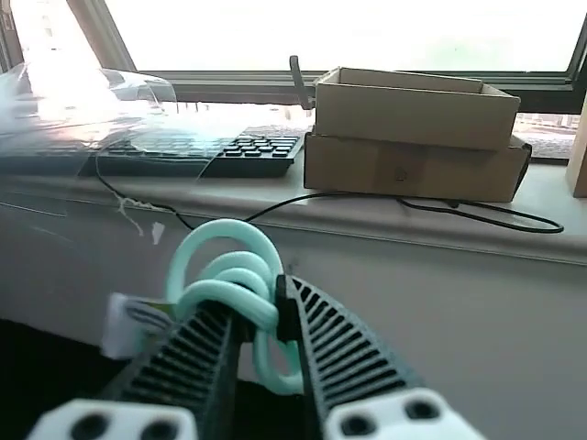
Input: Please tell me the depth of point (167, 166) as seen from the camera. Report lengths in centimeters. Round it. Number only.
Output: 41
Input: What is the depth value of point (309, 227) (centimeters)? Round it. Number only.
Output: 37
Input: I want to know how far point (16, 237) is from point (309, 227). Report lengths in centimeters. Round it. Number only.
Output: 41
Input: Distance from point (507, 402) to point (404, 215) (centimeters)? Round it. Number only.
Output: 23
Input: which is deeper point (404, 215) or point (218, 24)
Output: point (218, 24)
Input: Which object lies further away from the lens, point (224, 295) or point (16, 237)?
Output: point (16, 237)
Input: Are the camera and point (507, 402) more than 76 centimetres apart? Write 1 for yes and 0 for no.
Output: 0
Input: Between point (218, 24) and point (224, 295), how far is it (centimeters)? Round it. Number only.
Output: 71
